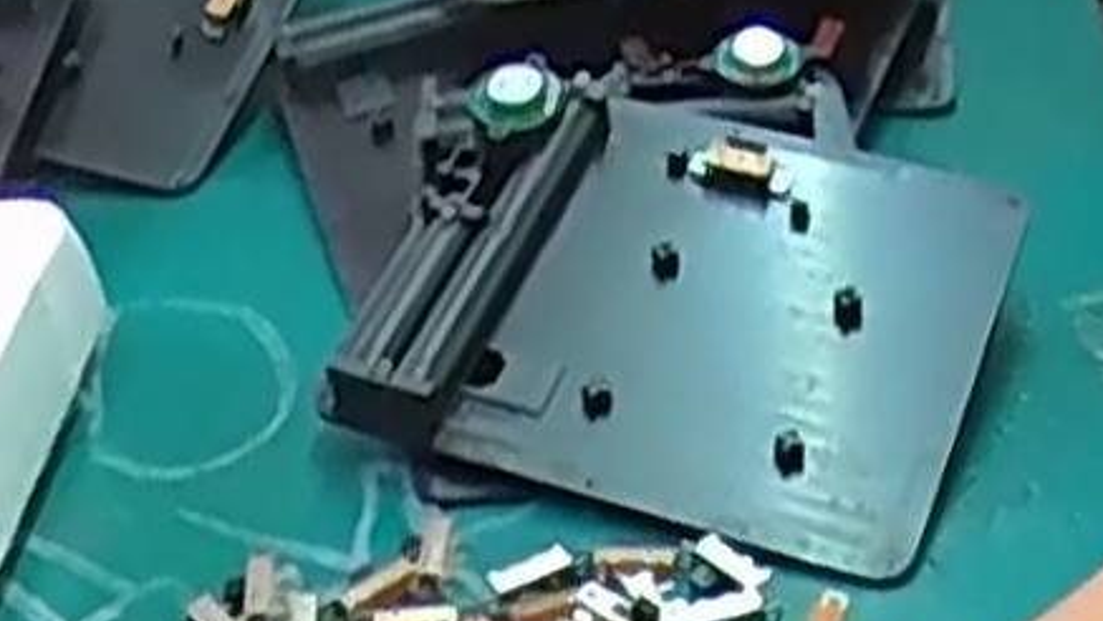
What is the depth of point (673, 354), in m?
0.411
